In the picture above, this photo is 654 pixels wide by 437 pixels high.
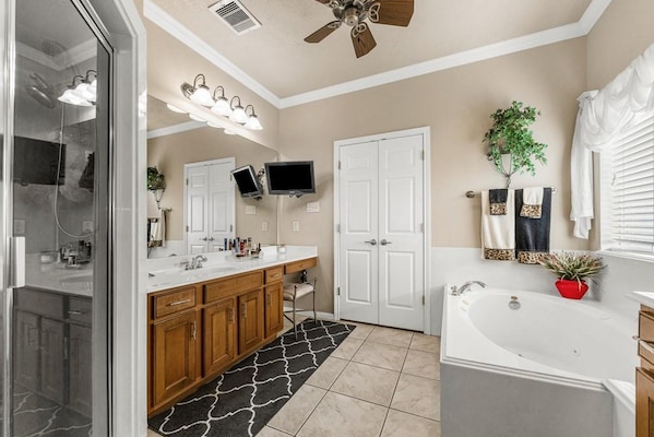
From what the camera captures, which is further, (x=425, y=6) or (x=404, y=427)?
(x=425, y=6)

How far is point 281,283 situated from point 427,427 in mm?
1623

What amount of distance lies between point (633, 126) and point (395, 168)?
5.58ft

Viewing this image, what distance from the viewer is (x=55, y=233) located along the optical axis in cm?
97

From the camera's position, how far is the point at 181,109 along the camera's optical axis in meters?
2.21

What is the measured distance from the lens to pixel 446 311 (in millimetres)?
1835

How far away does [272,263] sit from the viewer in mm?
2472

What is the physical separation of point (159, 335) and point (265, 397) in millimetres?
775

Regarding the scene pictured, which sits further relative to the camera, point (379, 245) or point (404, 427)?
point (379, 245)

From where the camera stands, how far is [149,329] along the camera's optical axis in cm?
146

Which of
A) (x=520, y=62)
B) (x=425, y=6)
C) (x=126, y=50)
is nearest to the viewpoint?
(x=126, y=50)

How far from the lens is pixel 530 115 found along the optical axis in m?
2.20

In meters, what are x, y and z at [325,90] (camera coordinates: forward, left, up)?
(3.17, 0.01, 1.57)

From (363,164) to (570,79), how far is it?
1.93m

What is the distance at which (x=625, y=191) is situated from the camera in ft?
5.81

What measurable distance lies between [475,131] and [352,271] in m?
1.93

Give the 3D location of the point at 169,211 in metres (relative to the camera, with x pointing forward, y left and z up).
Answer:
(2.17, 1.31, 0.06)

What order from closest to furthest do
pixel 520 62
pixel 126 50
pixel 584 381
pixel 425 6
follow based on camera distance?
pixel 584 381, pixel 126 50, pixel 425 6, pixel 520 62

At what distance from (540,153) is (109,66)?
10.1ft

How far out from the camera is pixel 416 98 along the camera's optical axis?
2763mm

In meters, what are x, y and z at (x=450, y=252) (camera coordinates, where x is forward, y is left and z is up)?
(2.57, -1.24, -0.35)

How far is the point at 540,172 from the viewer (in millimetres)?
2261

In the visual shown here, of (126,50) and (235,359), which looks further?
(235,359)
